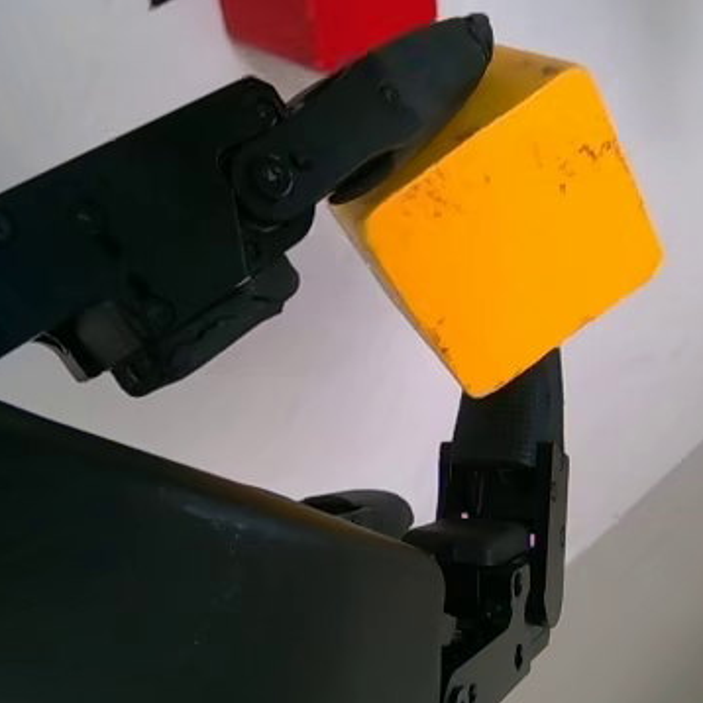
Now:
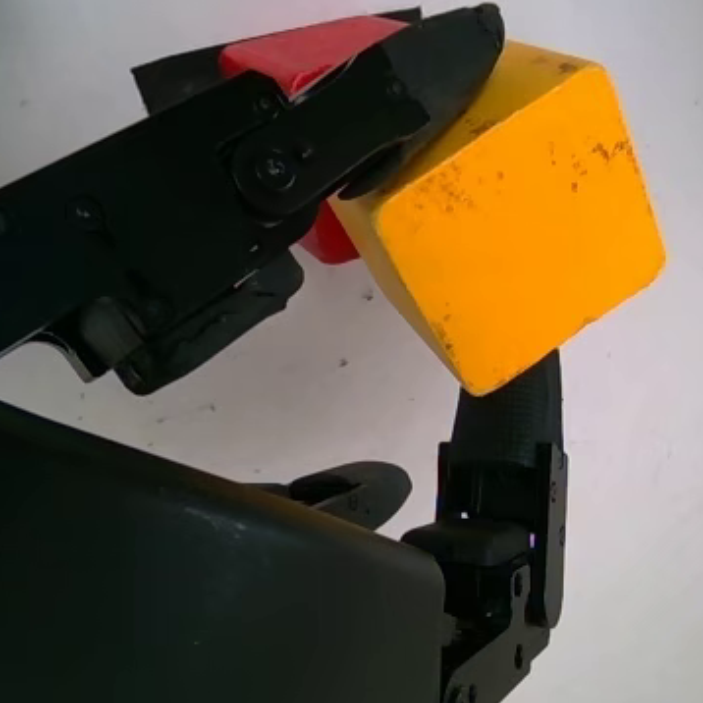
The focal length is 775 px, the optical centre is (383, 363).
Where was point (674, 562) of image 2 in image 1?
[578, 368]
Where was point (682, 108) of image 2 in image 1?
out of view
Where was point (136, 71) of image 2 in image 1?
out of view
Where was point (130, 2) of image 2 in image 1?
out of view
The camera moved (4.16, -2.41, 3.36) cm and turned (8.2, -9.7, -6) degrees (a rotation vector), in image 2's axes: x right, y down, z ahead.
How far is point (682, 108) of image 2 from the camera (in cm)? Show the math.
In image 1: out of view, so can't triangulate
Depth by eye ≈ 29.8 cm
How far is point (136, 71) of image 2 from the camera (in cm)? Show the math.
In image 1: out of view, so can't triangulate
Depth by eye ≈ 19.7 cm
